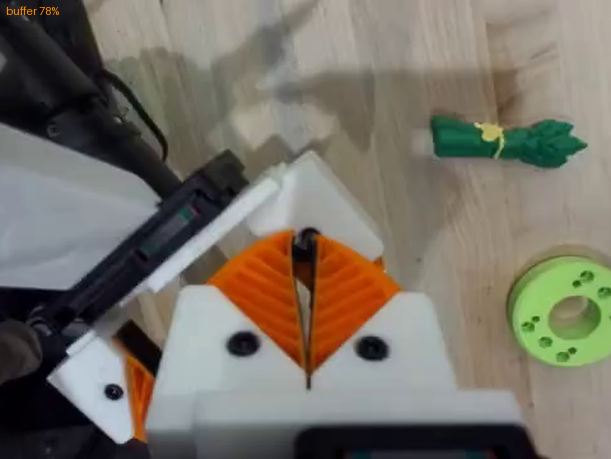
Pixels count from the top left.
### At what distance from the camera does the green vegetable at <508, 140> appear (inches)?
13.0 inches.

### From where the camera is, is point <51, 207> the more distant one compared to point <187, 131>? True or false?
False.

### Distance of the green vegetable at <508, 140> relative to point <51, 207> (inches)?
11.6 inches.

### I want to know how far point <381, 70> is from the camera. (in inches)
13.7 inches.

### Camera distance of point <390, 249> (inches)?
15.1 inches.

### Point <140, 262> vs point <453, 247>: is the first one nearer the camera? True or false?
True.

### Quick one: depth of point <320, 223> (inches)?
7.8 inches.

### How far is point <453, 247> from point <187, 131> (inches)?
9.2 inches.

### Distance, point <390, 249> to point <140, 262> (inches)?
9.3 inches.

